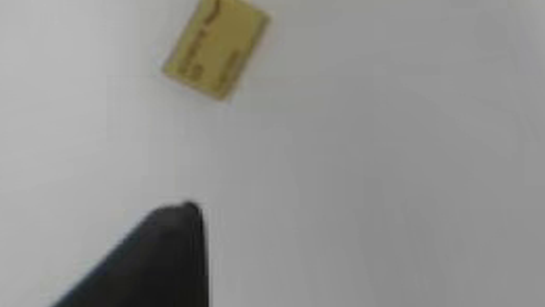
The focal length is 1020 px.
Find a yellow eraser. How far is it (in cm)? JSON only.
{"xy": [214, 51], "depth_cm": 32.8}
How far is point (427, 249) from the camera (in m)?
0.354
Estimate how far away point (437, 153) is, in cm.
35.3
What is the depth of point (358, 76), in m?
0.347
